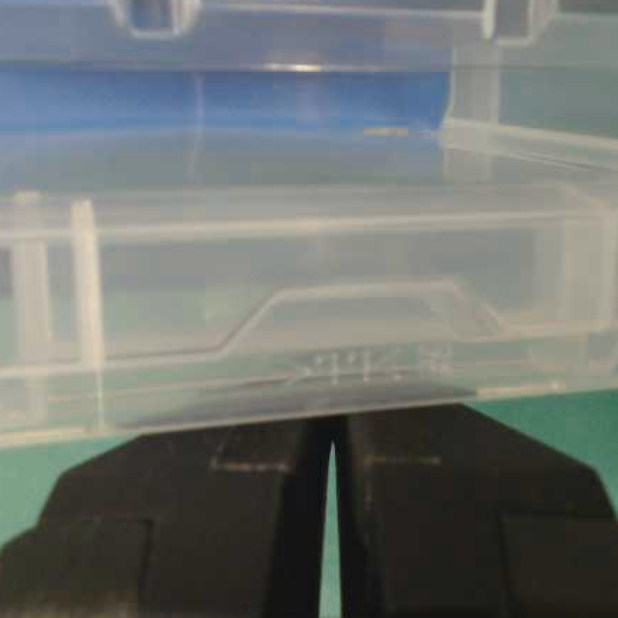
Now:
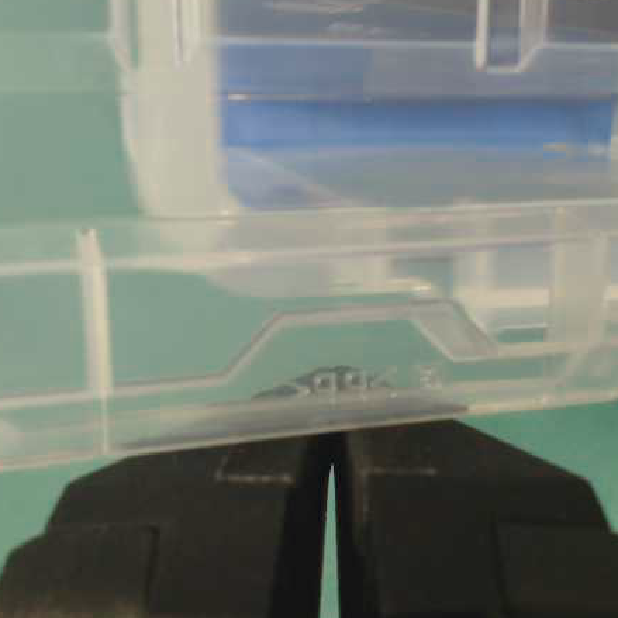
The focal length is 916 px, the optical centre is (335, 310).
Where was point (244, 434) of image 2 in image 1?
moved
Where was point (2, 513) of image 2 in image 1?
out of view
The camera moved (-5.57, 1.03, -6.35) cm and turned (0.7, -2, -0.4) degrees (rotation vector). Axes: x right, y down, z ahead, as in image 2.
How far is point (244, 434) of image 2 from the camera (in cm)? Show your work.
Same point in image 1: it moved, so can't triangulate
Depth by eye ≈ 10.2 cm
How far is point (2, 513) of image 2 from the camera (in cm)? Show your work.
Same point in image 1: out of view, so can't triangulate
Depth by eye ≈ 32.8 cm
